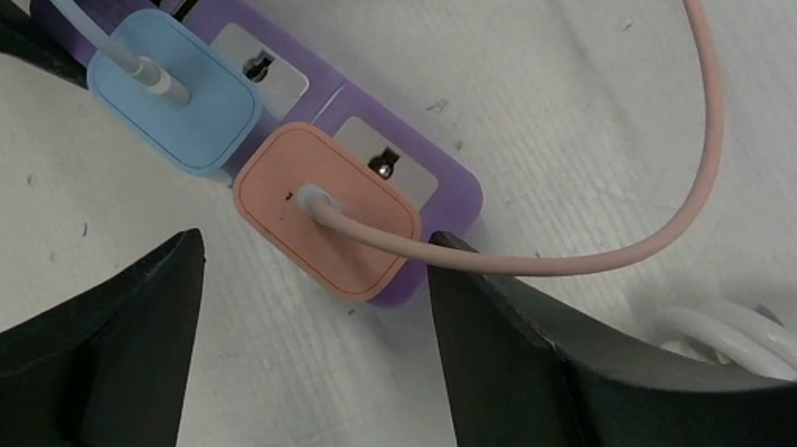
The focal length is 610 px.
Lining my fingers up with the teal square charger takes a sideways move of 3 cm to the left.
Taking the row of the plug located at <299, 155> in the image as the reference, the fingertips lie below it.
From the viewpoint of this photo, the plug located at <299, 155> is 14 cm away.
